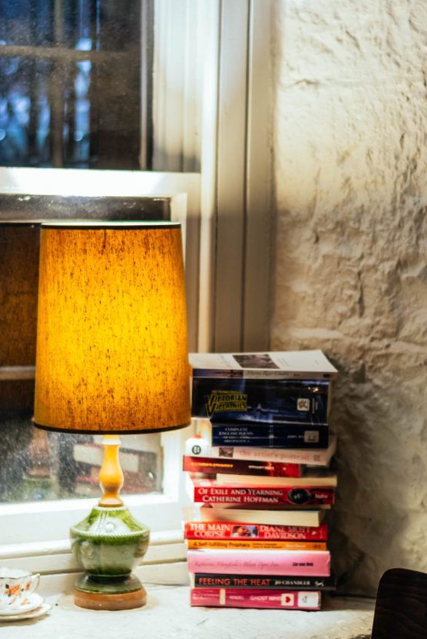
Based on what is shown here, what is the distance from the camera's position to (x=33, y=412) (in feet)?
11.5

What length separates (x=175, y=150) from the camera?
3835 mm

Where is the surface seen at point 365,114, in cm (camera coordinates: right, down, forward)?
(33, -45, 364)

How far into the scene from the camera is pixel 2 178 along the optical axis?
11.7 ft

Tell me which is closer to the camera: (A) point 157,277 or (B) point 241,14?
(A) point 157,277

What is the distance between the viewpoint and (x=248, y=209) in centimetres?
385

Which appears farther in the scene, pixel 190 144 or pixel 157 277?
pixel 190 144

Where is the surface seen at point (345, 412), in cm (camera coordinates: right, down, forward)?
(29, 21, 374)

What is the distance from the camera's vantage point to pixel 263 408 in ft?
11.4

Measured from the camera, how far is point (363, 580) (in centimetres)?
370

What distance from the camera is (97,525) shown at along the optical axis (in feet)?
11.2

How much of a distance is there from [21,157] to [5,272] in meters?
0.25

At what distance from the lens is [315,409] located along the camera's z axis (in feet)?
11.4

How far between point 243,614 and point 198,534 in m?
0.19

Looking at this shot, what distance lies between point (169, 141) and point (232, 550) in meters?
0.96

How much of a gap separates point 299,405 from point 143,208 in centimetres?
63

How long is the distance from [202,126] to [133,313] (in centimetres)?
85

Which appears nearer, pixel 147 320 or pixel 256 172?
pixel 147 320

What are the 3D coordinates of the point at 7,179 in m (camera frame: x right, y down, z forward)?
(-0.44, -0.30, 3.57)

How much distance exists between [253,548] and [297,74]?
3.51 ft

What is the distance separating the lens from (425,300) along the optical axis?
11.6ft
